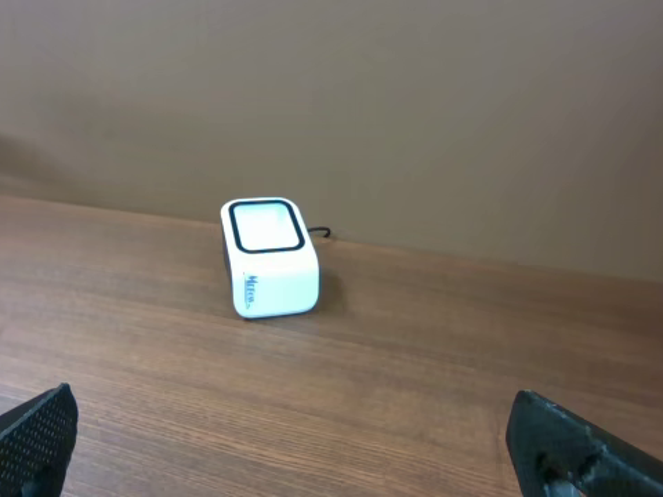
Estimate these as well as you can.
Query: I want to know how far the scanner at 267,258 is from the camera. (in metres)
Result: 0.442 metres
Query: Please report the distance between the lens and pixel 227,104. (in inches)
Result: 23.3 inches
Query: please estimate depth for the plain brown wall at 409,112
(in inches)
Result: 22.1 inches
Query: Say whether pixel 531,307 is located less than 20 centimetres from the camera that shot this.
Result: no
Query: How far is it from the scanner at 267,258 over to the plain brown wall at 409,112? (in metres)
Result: 0.267 metres
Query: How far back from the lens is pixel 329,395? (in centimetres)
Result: 36.5 centimetres
